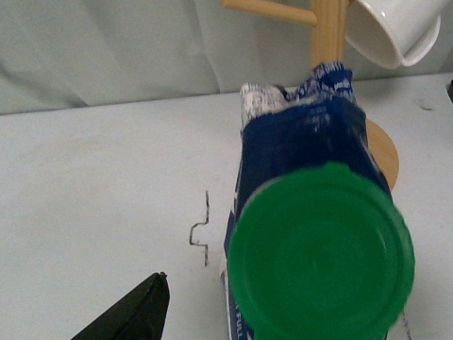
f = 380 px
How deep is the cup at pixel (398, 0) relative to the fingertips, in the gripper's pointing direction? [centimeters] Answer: 16 cm ahead.
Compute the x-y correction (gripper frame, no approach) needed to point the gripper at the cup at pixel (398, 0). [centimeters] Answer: The sideways and vertical offset from the gripper's axis to the cup at pixel (398, 0) is 6 cm to the right and 6 cm up.
